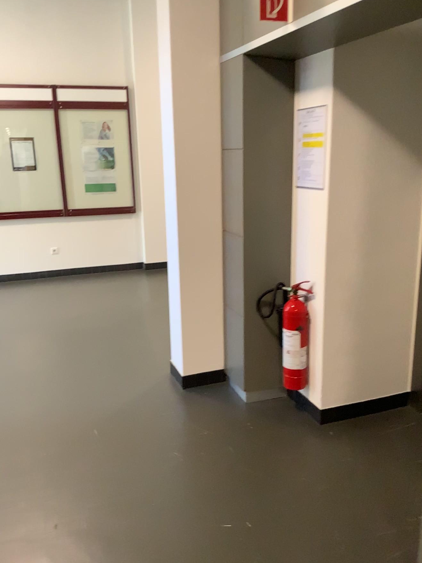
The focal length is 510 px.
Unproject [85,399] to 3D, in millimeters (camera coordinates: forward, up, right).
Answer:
(3386, -778, -832)

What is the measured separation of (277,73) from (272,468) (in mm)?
2119

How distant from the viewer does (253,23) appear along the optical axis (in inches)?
97.4

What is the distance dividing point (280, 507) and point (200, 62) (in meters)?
2.47

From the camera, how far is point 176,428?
3042mm

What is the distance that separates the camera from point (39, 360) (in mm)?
4034

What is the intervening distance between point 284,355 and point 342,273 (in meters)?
0.59

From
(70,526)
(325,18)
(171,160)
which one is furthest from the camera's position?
(171,160)

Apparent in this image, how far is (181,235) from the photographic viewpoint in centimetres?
330

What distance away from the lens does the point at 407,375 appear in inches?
127

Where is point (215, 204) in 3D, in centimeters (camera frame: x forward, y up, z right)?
(328, 50, 3)

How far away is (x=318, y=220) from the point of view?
2.80 metres

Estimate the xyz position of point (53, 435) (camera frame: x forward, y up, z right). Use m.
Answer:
(2.96, -0.89, -0.91)

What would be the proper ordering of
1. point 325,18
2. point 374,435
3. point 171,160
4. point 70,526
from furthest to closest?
point 171,160
point 374,435
point 70,526
point 325,18

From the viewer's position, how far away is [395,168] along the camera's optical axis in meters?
2.85

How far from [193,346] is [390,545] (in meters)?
1.76

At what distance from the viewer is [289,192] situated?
9.86 feet

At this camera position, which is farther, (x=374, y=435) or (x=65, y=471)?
(x=374, y=435)

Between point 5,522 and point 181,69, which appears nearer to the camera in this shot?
point 5,522

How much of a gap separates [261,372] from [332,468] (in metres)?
0.81

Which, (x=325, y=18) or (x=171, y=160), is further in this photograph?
(x=171, y=160)

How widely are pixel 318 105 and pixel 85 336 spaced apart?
2849mm

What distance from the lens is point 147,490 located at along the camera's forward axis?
8.10ft
